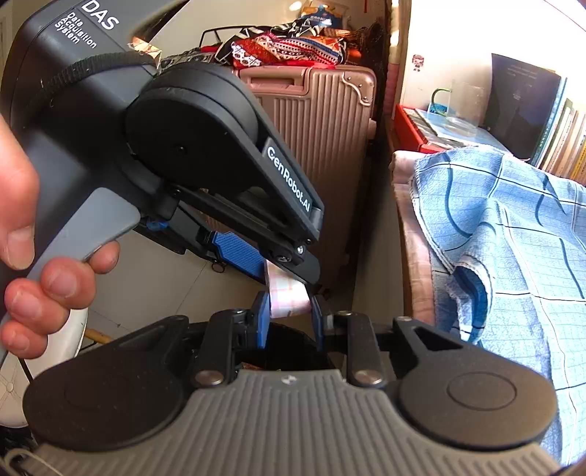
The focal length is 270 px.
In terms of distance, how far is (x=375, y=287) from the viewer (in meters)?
0.57

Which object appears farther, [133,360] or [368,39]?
[368,39]

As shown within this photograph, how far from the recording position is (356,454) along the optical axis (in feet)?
0.11

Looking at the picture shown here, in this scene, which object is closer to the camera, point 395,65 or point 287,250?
point 287,250

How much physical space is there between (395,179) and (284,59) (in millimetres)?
421

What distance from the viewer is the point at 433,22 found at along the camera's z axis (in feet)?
1.34

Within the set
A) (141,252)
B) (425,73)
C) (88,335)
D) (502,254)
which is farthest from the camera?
(141,252)

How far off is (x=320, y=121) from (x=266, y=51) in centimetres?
21.5

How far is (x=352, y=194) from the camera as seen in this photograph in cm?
70.3

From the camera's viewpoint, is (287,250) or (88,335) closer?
(287,250)

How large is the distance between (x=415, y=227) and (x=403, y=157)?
0.380 ft

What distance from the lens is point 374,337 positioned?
0.08 m

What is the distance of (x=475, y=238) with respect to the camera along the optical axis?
0.20 meters

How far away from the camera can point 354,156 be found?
0.64 m

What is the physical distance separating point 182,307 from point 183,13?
5.132 ft

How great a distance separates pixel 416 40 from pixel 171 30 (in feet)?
4.75

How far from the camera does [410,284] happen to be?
22.5 centimetres

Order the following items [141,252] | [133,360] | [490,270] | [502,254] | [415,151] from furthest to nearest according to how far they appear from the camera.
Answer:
[141,252] > [415,151] > [502,254] > [490,270] > [133,360]

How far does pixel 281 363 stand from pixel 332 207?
0.43 meters

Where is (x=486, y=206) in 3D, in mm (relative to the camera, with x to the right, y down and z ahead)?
(240, -32, 270)

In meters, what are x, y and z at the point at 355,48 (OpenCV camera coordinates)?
(0.204, -0.579, 0.699)

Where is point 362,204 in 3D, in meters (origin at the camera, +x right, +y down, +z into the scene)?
(0.207, -0.083, 0.765)

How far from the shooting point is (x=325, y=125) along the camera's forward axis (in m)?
0.60
